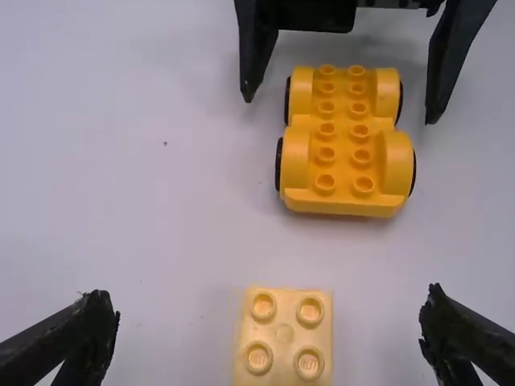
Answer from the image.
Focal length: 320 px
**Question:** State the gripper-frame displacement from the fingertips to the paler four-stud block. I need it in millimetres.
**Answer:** Right 6mm, then down 15mm, then forward 0mm

